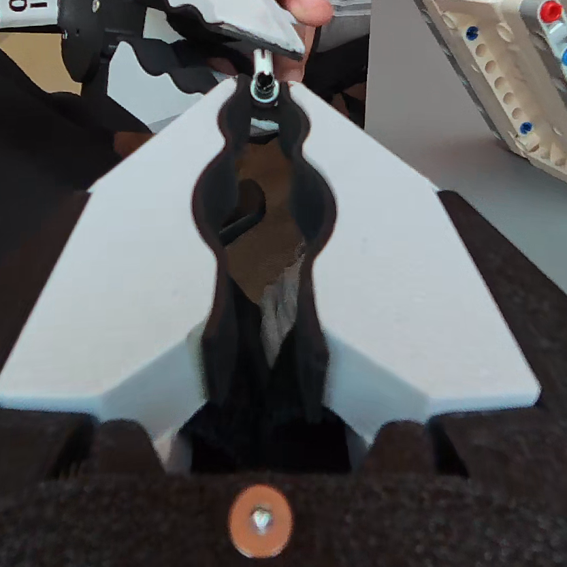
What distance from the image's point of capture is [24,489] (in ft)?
0.203

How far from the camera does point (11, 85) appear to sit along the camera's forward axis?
1.056 ft

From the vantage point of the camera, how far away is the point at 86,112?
361 millimetres

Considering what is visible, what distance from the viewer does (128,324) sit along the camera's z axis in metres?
0.076

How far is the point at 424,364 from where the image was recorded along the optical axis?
0.238ft

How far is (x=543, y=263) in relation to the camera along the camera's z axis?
199 mm

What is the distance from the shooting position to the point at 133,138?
36.6 centimetres

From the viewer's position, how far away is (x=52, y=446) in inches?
2.56

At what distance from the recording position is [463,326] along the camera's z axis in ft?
0.250
